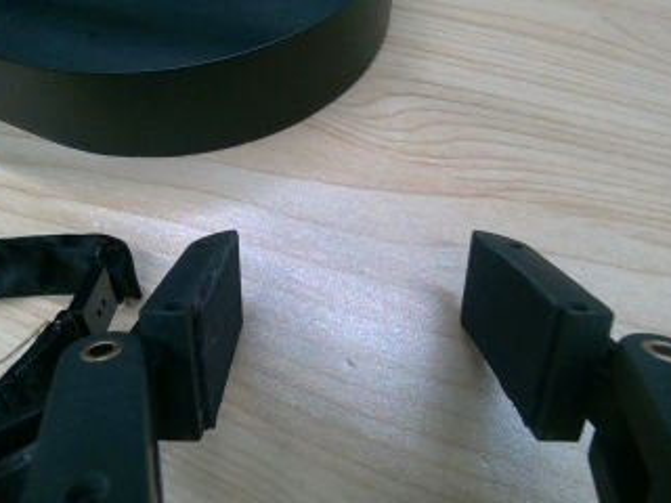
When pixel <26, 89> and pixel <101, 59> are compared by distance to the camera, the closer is pixel <26, 89>.
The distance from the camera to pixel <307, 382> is 102 mm.
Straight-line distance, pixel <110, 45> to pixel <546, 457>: 173 mm.
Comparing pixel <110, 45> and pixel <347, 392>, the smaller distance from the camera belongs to pixel <347, 392>.
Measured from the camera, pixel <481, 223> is 124 mm away.
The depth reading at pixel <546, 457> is 96 mm.
